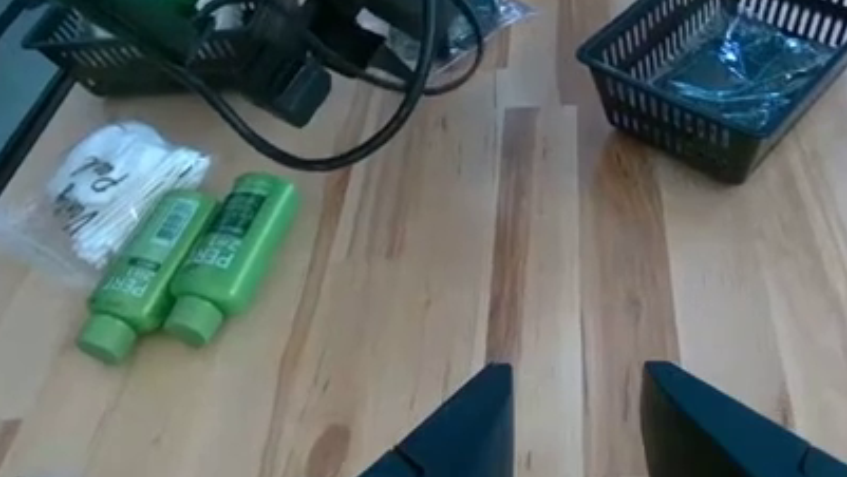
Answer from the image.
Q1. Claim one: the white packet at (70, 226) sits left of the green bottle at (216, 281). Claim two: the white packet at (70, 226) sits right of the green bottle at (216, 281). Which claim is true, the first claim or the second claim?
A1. the first claim

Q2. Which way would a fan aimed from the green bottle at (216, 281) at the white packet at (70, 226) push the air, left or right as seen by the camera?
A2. left

